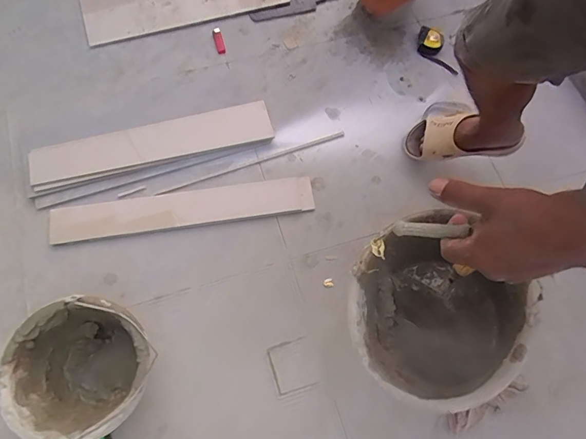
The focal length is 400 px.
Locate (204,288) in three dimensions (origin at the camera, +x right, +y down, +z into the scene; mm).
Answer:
(-205, 161, 932)

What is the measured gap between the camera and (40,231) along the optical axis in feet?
3.113

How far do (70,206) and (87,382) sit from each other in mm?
406

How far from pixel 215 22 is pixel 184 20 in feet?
0.336

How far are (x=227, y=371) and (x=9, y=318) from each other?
49.0cm

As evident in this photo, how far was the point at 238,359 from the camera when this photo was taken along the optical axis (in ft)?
2.935

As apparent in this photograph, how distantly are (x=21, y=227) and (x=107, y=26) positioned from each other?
0.616 m

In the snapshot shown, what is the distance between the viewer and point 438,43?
1188mm

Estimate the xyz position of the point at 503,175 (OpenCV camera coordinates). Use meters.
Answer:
(0.577, -0.122, 1.106)

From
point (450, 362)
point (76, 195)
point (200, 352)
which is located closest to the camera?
point (450, 362)

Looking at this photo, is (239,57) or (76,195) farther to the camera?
(239,57)

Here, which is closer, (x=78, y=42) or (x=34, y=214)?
(x=34, y=214)

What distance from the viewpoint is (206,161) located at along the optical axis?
1029mm

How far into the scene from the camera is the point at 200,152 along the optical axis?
1.028 metres

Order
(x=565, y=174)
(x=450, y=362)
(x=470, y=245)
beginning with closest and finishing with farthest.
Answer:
(x=470, y=245) → (x=450, y=362) → (x=565, y=174)

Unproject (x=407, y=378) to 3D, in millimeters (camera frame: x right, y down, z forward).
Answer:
(183, 255, 646)

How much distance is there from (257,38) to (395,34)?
41.9cm

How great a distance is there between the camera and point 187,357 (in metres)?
0.883

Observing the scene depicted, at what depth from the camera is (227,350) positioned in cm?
90.0

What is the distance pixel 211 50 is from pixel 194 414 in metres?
0.955

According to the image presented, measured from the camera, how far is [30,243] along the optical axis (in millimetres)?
939

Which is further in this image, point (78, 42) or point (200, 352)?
point (78, 42)

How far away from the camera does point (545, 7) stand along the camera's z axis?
470mm
